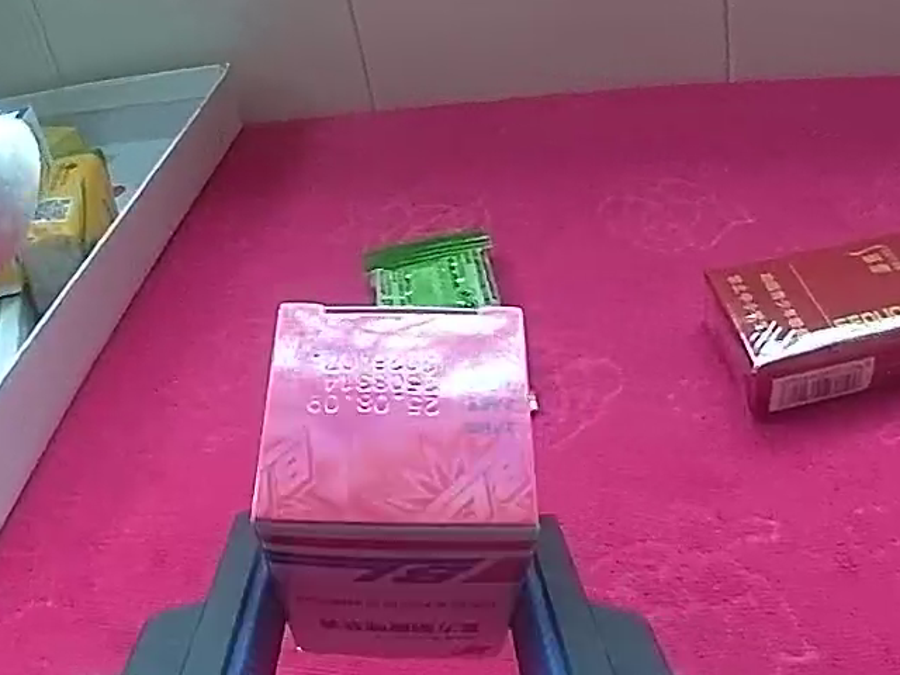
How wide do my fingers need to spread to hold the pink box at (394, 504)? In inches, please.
roughly 1.3 inches
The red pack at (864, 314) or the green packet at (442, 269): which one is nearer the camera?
the red pack
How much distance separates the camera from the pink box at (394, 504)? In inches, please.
roughly 3.8 inches
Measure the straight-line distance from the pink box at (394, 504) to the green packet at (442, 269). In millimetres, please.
roughly 230 millimetres
